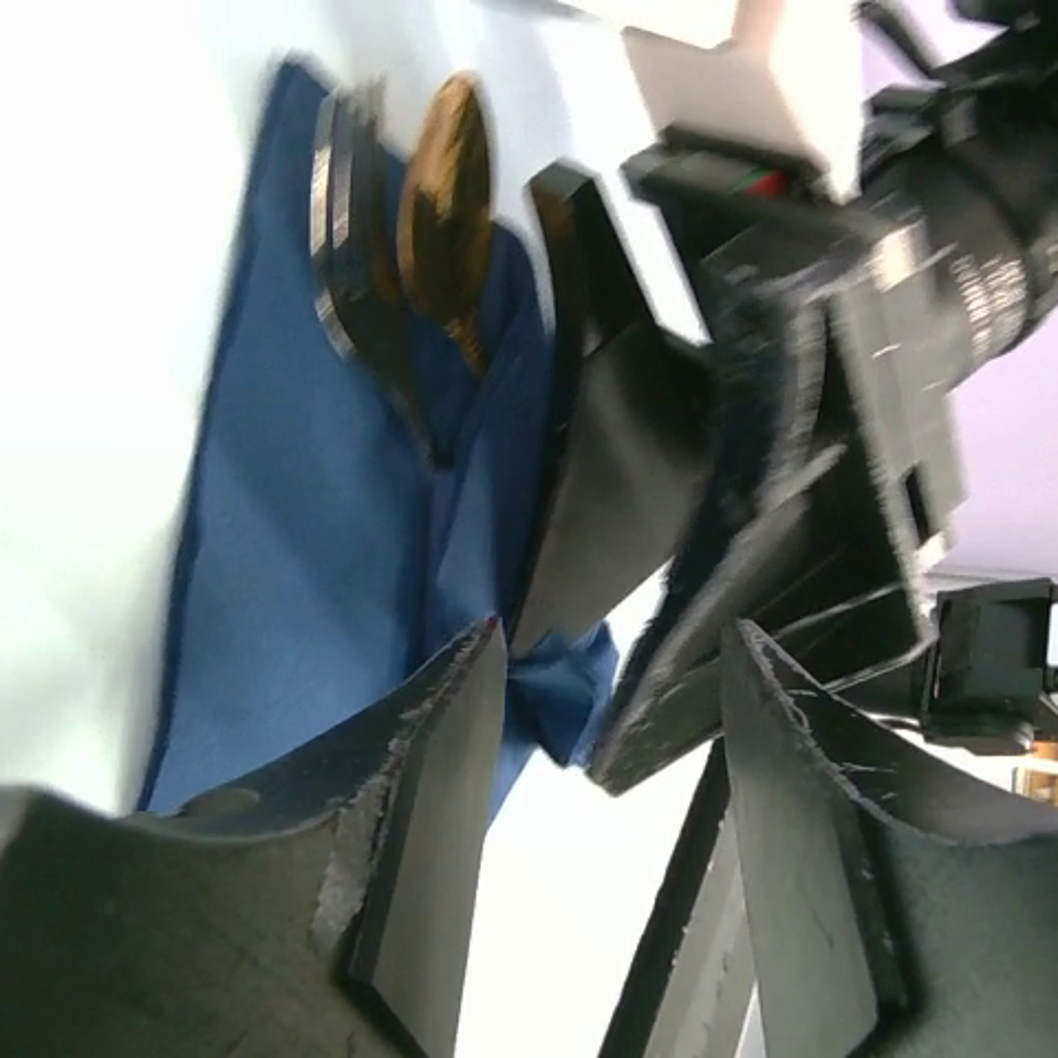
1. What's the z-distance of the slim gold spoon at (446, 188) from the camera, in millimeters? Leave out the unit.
187
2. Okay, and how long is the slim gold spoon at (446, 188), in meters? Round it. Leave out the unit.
0.05
